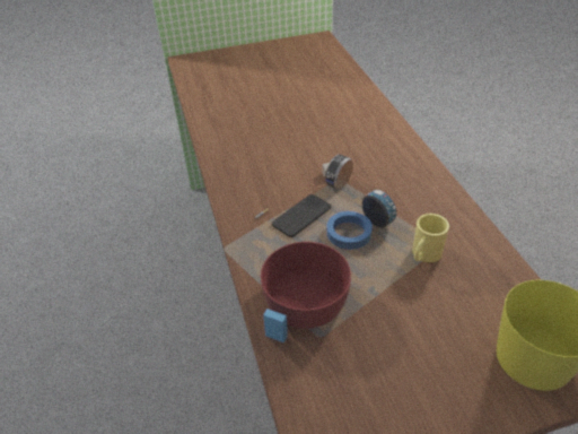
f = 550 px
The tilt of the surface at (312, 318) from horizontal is 82°.
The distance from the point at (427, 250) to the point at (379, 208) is 143 millimetres.
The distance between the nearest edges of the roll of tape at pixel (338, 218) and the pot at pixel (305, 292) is 76 millimetres.
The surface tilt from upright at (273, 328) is 0°.
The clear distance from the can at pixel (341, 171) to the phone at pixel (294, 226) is 40 millimetres.
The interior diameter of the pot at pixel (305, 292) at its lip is 176 millimetres.
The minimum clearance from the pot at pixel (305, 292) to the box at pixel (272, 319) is 13 millimetres.
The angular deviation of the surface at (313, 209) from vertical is 89°.
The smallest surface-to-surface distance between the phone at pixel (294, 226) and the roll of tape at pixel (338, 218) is 35 millimetres.
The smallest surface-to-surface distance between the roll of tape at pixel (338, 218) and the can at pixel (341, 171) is 89 millimetres.
